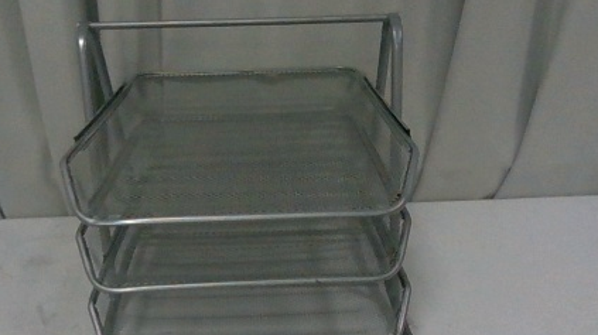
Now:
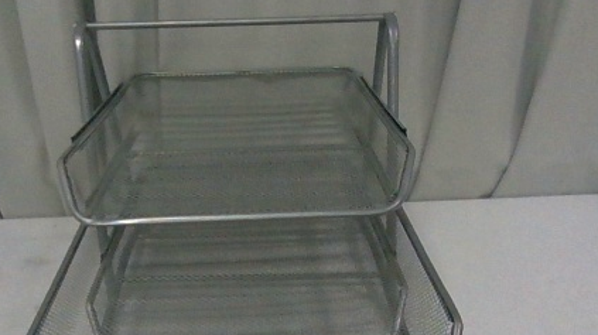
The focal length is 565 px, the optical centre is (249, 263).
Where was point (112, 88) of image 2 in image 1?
[115, 88]
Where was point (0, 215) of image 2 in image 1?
[2, 215]
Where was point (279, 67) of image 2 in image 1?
[282, 67]
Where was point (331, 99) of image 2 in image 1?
[334, 100]
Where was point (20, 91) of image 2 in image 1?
[23, 90]
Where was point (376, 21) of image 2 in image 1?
[380, 22]
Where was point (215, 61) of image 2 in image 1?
[218, 61]
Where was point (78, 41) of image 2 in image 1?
[81, 41]
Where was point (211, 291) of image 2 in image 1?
[213, 292]
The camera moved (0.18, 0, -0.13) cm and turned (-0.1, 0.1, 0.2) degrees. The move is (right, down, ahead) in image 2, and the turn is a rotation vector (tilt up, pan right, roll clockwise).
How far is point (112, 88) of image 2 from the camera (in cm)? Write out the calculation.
In image 1: (115, 88)
Lens distortion: small
Corrected for the turn = (115, 88) rotated by (0.1, -0.1, -0.2) degrees = (113, 87)
Disparity in x = 113 - 112 = 1 px, too small to triangulate
Depth ≈ 65.1 cm
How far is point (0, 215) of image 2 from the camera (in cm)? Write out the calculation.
In image 1: (2, 215)
Lens distortion: small
Corrected for the turn = (2, 215) rotated by (0.1, -0.1, -0.2) degrees = (1, 215)
Disparity in x = 1 - 0 = 1 px, too small to triangulate
Depth ≈ 76.2 cm
